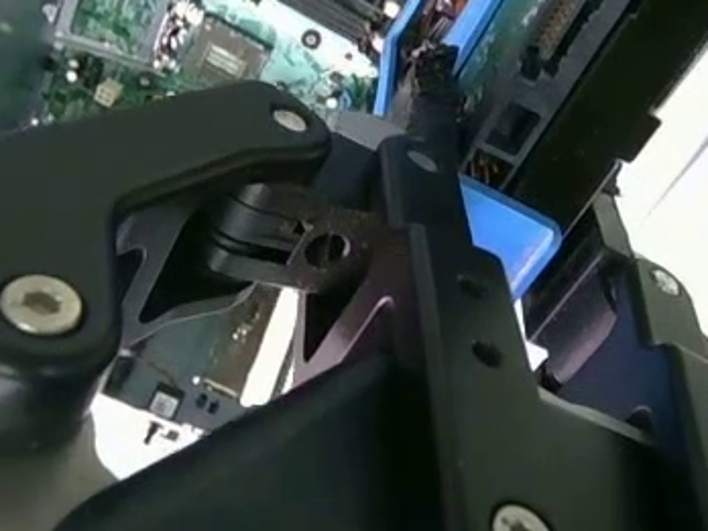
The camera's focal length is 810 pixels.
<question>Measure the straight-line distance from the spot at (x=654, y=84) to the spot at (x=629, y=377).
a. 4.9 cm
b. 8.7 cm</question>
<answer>a</answer>
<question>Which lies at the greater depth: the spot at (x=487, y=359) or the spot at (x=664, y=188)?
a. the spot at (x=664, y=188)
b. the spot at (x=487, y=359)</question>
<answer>a</answer>
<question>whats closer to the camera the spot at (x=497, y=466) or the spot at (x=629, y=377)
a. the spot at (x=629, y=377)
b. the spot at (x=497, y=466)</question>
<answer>b</answer>
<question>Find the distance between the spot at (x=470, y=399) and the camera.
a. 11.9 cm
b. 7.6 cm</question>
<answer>b</answer>
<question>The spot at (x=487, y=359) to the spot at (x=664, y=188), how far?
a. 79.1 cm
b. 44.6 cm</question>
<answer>b</answer>
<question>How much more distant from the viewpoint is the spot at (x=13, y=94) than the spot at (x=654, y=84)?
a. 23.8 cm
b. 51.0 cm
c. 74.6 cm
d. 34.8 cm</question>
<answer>d</answer>
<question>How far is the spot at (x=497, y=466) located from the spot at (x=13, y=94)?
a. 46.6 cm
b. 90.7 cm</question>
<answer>a</answer>
